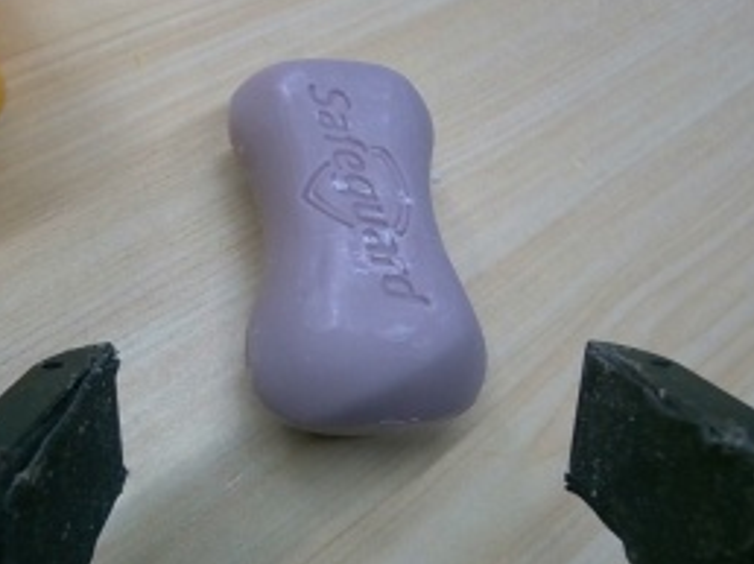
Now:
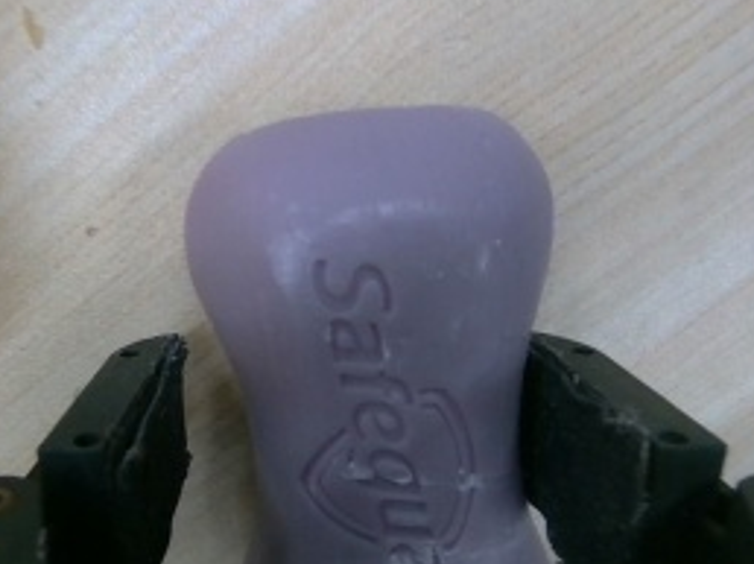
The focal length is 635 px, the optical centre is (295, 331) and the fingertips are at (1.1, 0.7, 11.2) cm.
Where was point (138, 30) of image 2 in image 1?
[199, 66]
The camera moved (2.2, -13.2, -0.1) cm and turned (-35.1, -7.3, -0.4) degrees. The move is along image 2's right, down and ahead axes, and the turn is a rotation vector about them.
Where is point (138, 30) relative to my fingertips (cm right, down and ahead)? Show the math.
In image 1: (199, 66)
Lens distortion: small
Corrected for the turn = (199, 66) rotated by (35.1, 7.3, 0.4) degrees = (250, -663)
Disparity in y = -663 - 30 = -693 px
Pixels from centre = -663 - 331 = -994 px
Depth = (focal length × move down - pixels from centre × move ahead) / disparity = (635 × (-13.2) - (-994) × (-0.1)) / (-693) = (-8382 - 99.4) / (-693) = -8481.4 / (-693) = 12.2 cm
Right of the camera = (x - centre x) × depth / focal length = (138 - 295) × 12.2 / 635 = -3.0 cm
Down from the camera = (y - centre y) × depth / focal length = (30 - 331) × 12.2 / 635 = -5.8 cm
From the fingertips = (right, down, depth) - fingertips = (-3.0, -5.8, 12.2) - (1.1, 0.7, 11.2) = (-4.1, -6.5, 1.0) cm
Between the fingers? no
